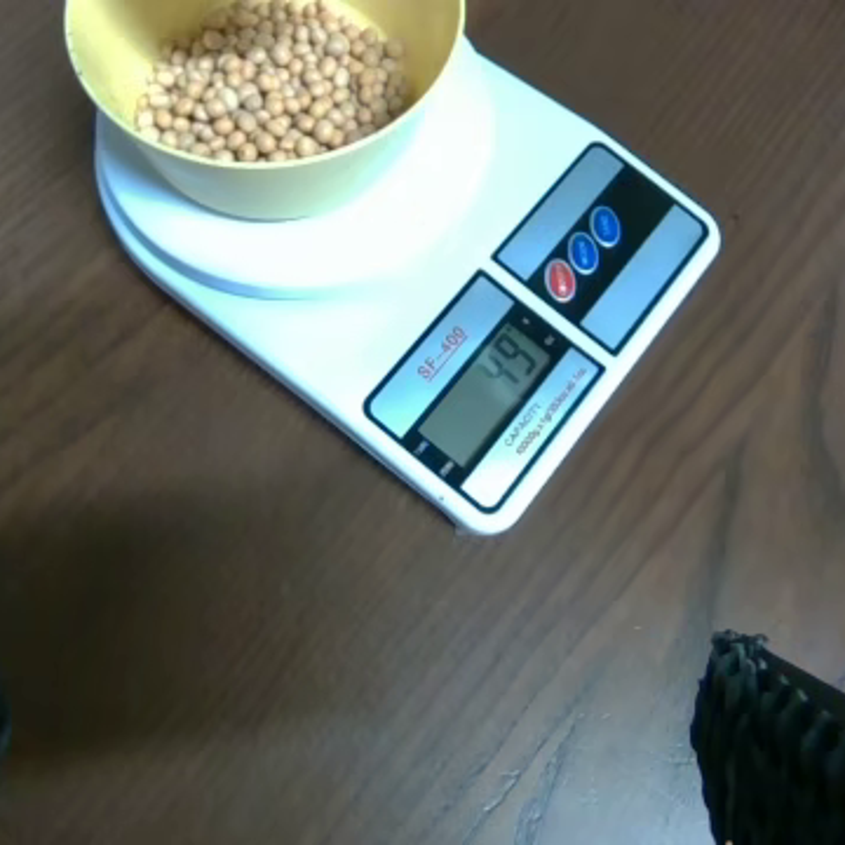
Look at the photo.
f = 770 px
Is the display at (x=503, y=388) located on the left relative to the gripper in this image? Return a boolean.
false
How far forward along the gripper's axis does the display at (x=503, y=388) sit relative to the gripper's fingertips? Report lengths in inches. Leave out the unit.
6.4
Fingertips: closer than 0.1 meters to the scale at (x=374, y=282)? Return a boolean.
false
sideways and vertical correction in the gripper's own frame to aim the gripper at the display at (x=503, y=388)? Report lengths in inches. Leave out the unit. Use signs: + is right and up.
2.0, -1.1
